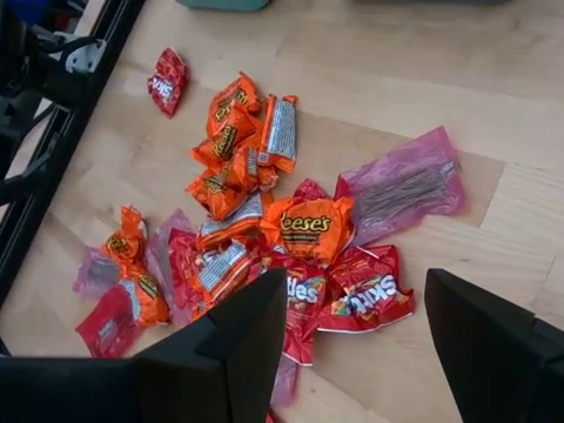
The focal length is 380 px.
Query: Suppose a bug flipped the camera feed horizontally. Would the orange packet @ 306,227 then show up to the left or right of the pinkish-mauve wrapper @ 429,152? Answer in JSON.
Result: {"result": "right"}
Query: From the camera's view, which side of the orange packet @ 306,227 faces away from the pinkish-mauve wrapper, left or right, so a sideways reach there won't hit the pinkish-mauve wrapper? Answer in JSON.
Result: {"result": "left"}
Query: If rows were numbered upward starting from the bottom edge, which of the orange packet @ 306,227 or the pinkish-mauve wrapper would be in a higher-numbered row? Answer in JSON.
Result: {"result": "the pinkish-mauve wrapper"}
